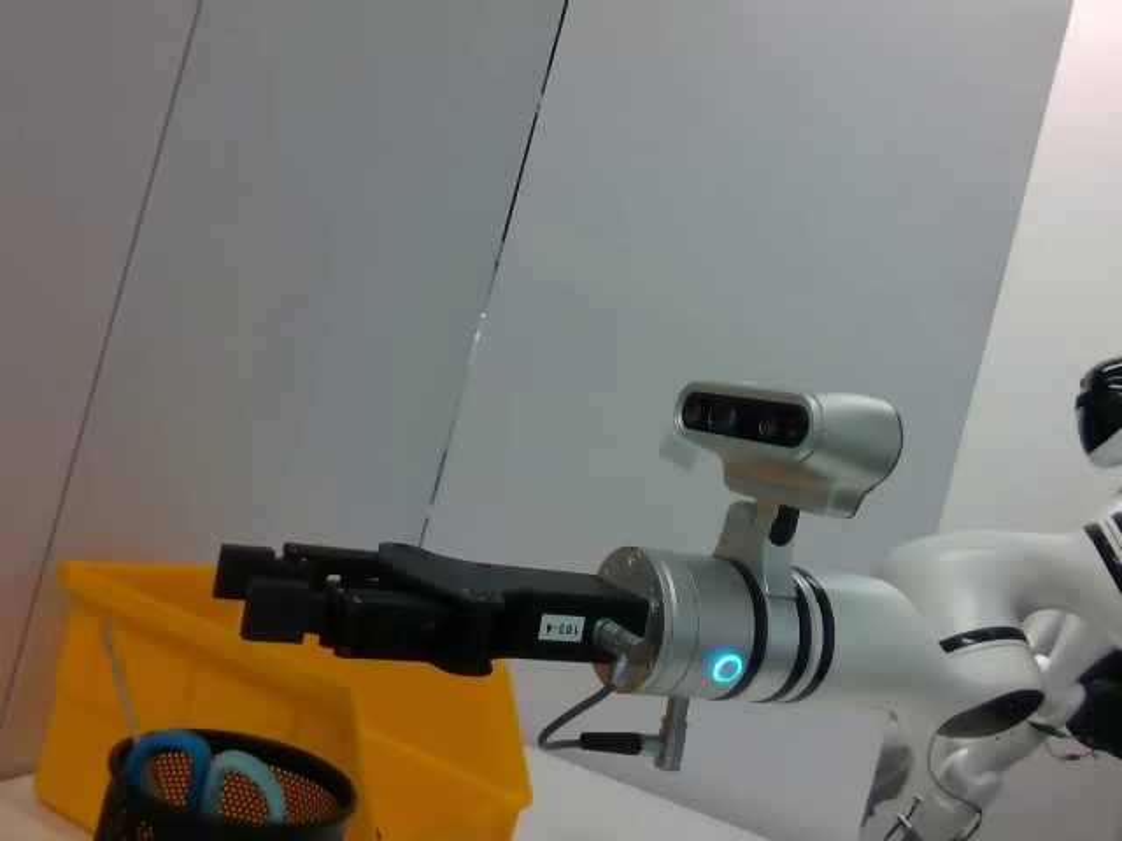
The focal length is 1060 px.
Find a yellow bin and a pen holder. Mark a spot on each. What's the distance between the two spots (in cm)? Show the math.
Yellow bin: at (426, 743), depth: about 57.9 cm
Pen holder: at (318, 789), depth: about 39.6 cm
Gap in the image plane: about 4.3 cm
Depth gap = 57.9 - 39.6 = 18.3 cm
Total distance = sqrt(gap in the image plane^2 + depth gap^2) = sqrt(4.3^2 + 18.3^2) = 18.8 cm
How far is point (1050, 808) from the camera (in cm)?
228.5
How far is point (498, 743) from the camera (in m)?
0.56
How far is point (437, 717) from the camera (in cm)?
57.8
